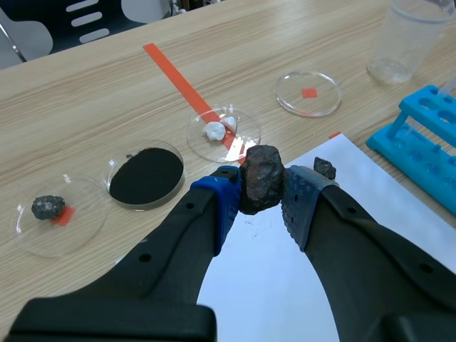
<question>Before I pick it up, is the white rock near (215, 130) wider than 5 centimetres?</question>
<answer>Nope</answer>
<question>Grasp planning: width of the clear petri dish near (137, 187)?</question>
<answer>8.7 centimetres</answer>
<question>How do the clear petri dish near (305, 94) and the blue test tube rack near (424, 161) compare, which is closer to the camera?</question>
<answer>The blue test tube rack</answer>
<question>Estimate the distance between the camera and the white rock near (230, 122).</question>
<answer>33.5 centimetres</answer>
